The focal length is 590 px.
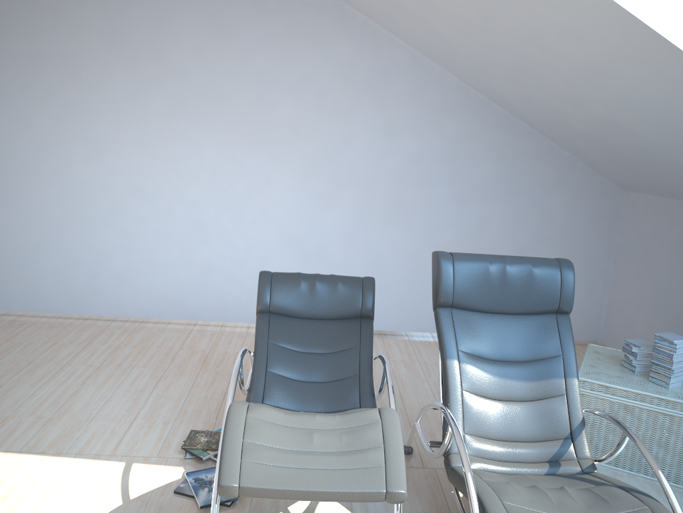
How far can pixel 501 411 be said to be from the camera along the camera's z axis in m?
2.86

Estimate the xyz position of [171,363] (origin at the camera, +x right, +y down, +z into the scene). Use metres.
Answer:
(-1.32, 0.83, 4.59)

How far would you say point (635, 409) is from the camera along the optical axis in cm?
339

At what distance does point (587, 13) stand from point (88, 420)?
3508mm

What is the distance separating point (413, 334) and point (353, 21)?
113 inches

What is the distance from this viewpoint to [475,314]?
3086mm

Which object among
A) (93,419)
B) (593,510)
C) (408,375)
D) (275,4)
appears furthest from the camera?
(275,4)

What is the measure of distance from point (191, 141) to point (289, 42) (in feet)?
3.95

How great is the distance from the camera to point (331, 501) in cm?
194

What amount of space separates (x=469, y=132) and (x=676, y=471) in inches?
122

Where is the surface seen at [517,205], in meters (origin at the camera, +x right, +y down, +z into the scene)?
(1.61, -0.47, 5.43)

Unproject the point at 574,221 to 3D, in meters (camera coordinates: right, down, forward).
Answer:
(2.16, -0.32, 5.48)

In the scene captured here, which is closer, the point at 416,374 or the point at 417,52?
the point at 416,374

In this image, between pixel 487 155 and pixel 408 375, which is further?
pixel 487 155

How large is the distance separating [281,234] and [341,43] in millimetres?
1747

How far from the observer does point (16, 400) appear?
3830 mm

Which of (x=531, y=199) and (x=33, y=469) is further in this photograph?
(x=531, y=199)

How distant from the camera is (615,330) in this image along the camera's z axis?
215 inches

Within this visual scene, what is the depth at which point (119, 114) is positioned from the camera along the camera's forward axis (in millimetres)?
5126

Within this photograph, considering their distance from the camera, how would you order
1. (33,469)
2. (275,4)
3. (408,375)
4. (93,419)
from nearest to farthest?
(33,469) → (93,419) → (408,375) → (275,4)

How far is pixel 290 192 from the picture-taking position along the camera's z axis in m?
5.32

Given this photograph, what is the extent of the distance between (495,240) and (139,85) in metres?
3.45

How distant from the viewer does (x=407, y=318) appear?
18.4 feet
